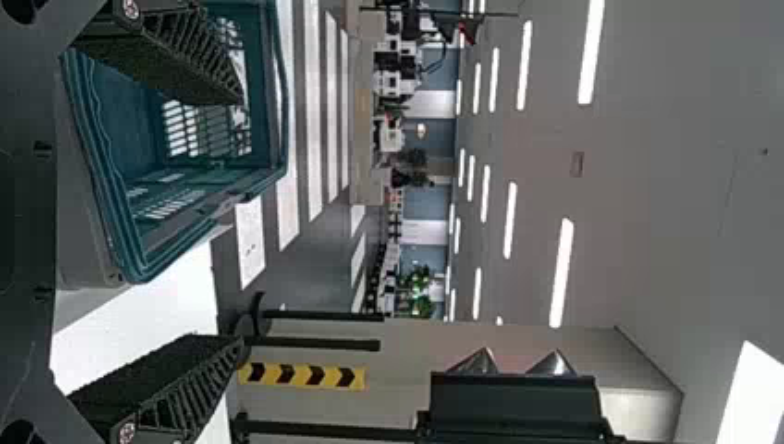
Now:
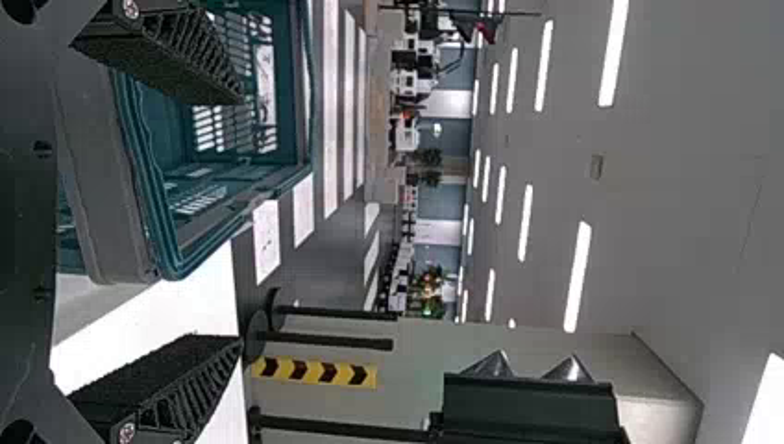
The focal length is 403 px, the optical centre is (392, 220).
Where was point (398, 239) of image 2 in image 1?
[385, 240]
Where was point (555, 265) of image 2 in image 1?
[540, 262]
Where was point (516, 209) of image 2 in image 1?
[501, 208]
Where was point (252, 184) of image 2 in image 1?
[223, 187]
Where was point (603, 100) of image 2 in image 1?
[582, 98]
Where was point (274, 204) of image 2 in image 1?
[257, 207]
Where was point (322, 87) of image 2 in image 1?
[304, 89]
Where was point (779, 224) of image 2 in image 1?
[749, 217]
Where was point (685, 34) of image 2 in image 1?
[658, 33]
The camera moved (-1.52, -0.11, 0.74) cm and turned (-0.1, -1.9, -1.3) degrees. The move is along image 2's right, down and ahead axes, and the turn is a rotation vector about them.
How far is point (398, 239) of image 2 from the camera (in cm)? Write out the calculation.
Match in image 1: (385, 240)
Lens distortion: small
Without the rotation = (385, 240) rotated by (0.1, 1.9, 1.3) degrees = (398, 239)
Parallax in x = 398 − 398 = 0 px, too small to triangulate
Estimated depth ≈ 1201.4 cm
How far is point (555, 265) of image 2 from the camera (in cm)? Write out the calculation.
Match in image 1: (540, 262)
Lens distortion: small
Without the rotation = (540, 262) rotated by (0.1, 1.9, 1.3) degrees = (554, 265)
Parallax in x = 554 − 555 = -1 px, too small to triangulate
Estimated depth ≈ 493.0 cm
